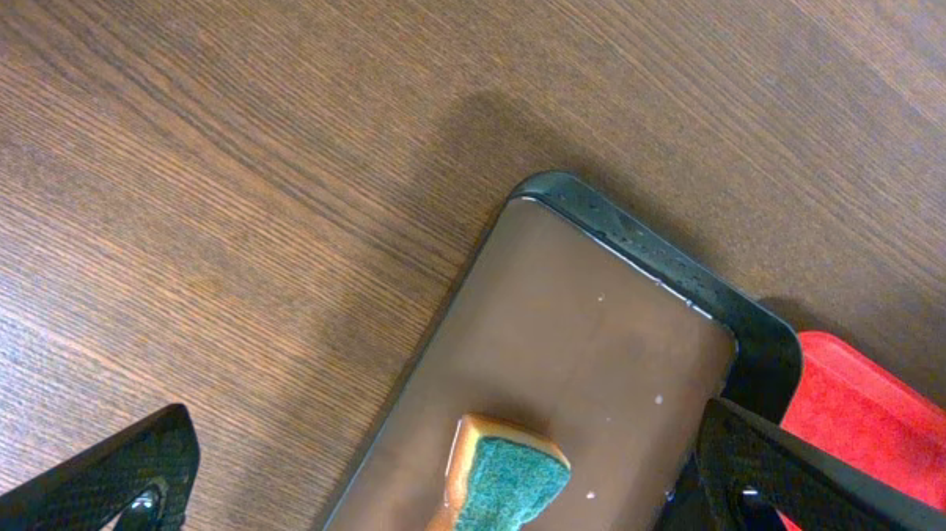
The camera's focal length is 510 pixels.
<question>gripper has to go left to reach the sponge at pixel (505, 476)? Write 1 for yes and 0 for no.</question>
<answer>0</answer>
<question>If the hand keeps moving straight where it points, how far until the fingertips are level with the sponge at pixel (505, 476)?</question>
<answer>9.8 cm</answer>
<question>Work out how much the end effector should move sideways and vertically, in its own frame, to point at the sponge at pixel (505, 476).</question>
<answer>2.6 cm right and 13.0 cm down</answer>
